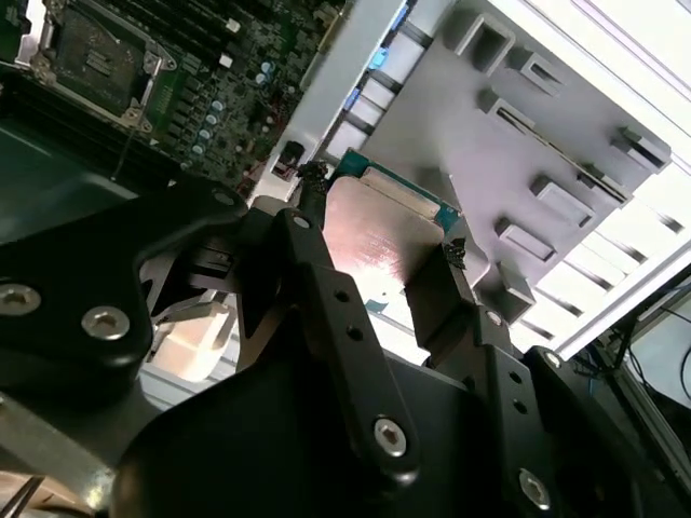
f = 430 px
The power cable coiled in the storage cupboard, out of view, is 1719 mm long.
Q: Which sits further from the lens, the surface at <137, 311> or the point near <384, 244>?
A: I think the point near <384, 244>.
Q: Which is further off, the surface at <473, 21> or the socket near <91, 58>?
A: The socket near <91, 58> lies farther out.
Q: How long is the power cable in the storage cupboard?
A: The power cable in the storage cupboard is 1719 mm long.
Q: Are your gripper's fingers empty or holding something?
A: Holding something
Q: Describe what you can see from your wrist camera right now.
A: A black gripper holds a flat, silvery metal-topped chip with a green edge between its two fingers. Behind it, at the upper left, is a green circuit board with a socket and small components. To the right is a pale grey tray or panel with raised rectangular tabs, and bright light falls across that side.
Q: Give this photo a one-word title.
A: Electronics
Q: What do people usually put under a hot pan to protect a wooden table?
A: A trivet
